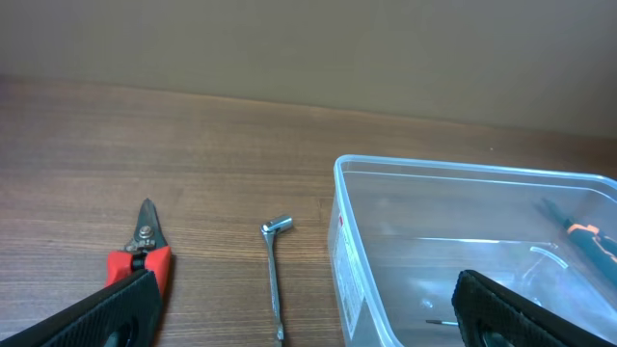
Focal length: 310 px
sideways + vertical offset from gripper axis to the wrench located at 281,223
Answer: left 1.1 in, down 4.6 in
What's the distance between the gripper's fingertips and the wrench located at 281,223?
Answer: 9.2 in
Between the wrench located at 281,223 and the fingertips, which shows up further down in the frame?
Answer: the fingertips
